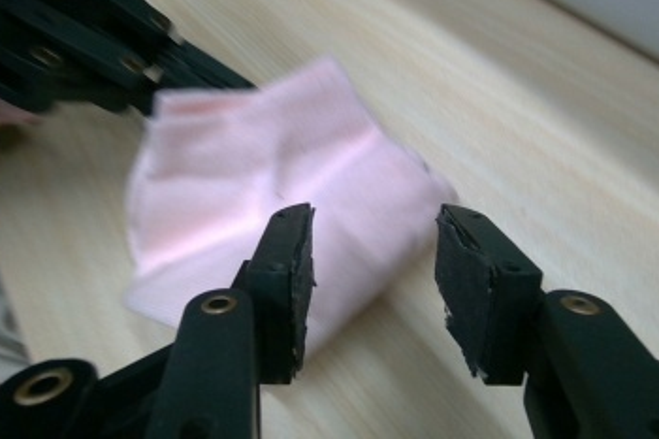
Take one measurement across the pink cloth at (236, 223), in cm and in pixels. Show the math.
Real size ≈ 10.7 cm
Edges: (143, 311), (361, 106)
Apparent size = √((361 − 143)² + (311 − 106)²) = 299 px
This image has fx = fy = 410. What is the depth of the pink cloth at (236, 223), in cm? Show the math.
Depth = focal length × real size ÷ apparent size = 410 × 10.7 ÷ 299 = 14.7 cm
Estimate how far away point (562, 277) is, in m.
0.128
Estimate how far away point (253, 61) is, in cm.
19.3
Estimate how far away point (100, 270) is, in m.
0.155
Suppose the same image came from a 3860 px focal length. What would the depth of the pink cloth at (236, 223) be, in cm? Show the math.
Depth = focal length × real size ÷ apparent size = 3860 × 10.7 ÷ 299 = 138.1 cm
